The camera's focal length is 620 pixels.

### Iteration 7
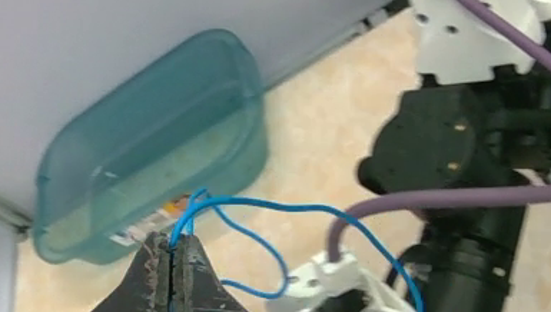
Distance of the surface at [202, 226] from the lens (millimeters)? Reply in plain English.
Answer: Relative to the camera, the surface at [202, 226] sits at a depth of 767 mm.
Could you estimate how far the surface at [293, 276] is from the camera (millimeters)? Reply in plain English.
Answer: From the lens, the surface at [293, 276] is about 358 mm away.
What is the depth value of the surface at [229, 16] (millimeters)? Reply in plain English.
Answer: The surface at [229, 16] has a depth from the camera of 834 mm.
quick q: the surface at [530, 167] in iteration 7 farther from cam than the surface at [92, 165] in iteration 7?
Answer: no
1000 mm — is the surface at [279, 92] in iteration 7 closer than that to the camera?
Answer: yes

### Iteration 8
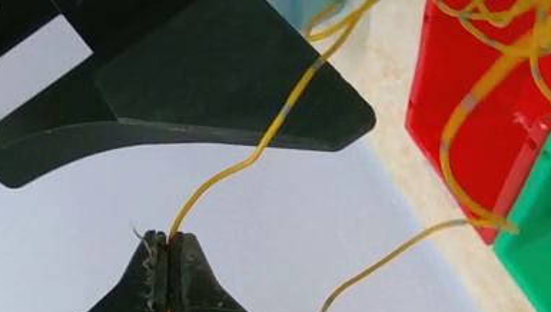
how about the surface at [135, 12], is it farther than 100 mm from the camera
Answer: yes

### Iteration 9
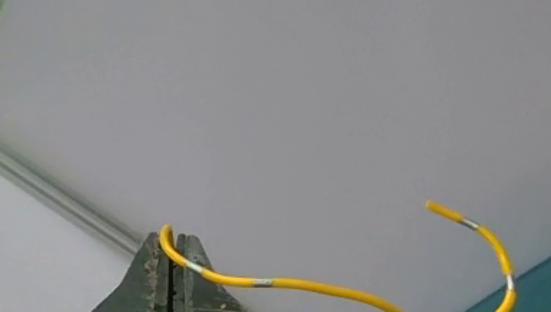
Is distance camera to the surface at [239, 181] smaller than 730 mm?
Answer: no
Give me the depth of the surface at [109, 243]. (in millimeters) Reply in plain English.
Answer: The surface at [109, 243] is at a depth of 1009 mm.
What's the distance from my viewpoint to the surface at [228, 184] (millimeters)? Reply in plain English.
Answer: The surface at [228, 184] lies at roughly 960 mm from the camera.
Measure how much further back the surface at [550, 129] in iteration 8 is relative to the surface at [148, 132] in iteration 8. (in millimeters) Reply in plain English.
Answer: Along the optical axis, the surface at [550, 129] in iteration 8 is offset behind the surface at [148, 132] in iteration 8 by 186 mm.
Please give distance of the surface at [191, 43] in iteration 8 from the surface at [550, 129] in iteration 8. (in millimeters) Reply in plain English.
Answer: The real-world distance between the surface at [191, 43] in iteration 8 and the surface at [550, 129] in iteration 8 is approximately 248 mm.
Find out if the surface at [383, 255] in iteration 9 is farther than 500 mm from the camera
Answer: yes
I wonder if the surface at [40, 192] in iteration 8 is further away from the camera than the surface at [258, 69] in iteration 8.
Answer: yes
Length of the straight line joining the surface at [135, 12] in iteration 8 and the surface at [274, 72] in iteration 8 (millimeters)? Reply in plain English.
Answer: The distance separating the surface at [135, 12] in iteration 8 and the surface at [274, 72] in iteration 8 is roughly 53 mm.
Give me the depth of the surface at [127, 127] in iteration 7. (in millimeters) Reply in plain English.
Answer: The camera is separated from the surface at [127, 127] in iteration 7 by 901 mm.
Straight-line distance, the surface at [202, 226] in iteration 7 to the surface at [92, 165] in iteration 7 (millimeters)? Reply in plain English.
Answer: Straight-line distance, the surface at [202, 226] in iteration 7 to the surface at [92, 165] in iteration 7: 254 mm.
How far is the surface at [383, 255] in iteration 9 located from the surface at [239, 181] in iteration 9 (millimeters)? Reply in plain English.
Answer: A straight line from the surface at [383, 255] in iteration 9 to the surface at [239, 181] in iteration 9 would be 251 mm long.
